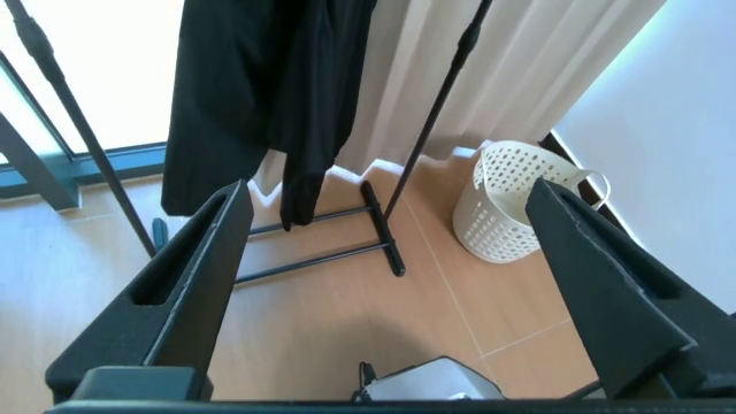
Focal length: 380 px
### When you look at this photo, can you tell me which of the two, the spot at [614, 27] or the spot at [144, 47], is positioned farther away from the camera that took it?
spot at [614, 27]

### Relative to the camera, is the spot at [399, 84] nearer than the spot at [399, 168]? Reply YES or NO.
YES.

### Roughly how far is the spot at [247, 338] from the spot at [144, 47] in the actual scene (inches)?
35.7

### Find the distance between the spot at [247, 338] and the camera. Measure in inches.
45.4

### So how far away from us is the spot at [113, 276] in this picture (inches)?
47.2

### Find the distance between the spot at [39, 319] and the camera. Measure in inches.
43.3

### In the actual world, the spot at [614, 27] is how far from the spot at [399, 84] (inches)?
32.9

